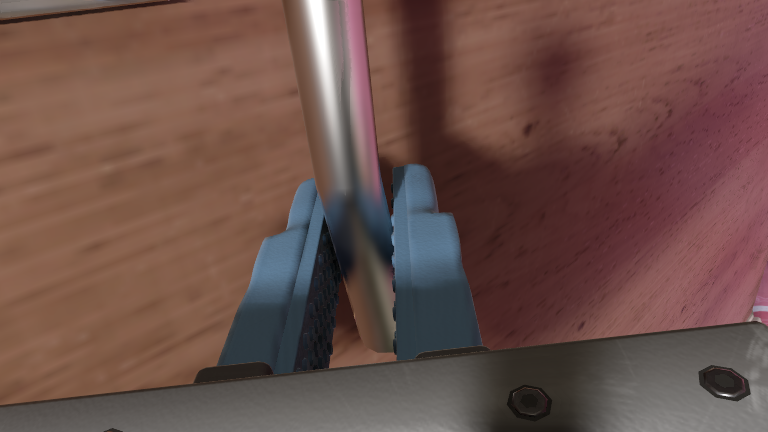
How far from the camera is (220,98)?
0.501 ft

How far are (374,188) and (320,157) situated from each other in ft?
0.046

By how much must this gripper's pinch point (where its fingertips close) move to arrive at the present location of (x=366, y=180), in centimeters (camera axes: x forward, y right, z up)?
(-4.1, 0.1, 0.3)

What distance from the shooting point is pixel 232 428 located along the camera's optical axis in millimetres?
61

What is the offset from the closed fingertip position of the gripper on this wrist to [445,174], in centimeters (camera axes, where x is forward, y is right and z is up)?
(8.3, 3.3, 1.4)

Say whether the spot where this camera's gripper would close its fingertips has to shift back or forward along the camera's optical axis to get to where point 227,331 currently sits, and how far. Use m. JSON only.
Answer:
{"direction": "forward", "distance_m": 0.026}

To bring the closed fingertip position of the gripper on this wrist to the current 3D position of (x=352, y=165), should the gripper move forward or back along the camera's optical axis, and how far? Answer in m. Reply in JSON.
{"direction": "back", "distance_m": 0.043}

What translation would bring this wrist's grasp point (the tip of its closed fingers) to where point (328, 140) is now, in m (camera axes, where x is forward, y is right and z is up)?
(-0.046, -0.007, 0.011)

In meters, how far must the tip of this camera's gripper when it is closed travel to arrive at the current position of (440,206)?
0.093

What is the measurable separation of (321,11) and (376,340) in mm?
88

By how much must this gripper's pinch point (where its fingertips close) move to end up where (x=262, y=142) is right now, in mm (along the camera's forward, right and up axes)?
(14, -35, 19)

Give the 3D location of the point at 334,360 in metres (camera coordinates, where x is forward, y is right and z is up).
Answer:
(0.221, -0.021, -0.062)

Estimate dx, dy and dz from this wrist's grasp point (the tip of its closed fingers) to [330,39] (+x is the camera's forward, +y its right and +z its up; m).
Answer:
(-0.055, -0.005, 0.029)

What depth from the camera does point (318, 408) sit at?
0.202 feet

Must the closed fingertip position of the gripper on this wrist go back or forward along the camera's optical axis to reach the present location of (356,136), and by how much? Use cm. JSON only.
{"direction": "back", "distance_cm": 4.6}

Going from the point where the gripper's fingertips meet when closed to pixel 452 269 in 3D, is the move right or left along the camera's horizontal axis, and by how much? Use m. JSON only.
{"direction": "right", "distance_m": 0.018}

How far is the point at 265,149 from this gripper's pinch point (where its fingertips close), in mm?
41

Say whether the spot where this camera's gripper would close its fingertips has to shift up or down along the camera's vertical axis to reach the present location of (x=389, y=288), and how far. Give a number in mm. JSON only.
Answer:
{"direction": "down", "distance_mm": 23}

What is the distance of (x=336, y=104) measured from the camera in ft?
0.337
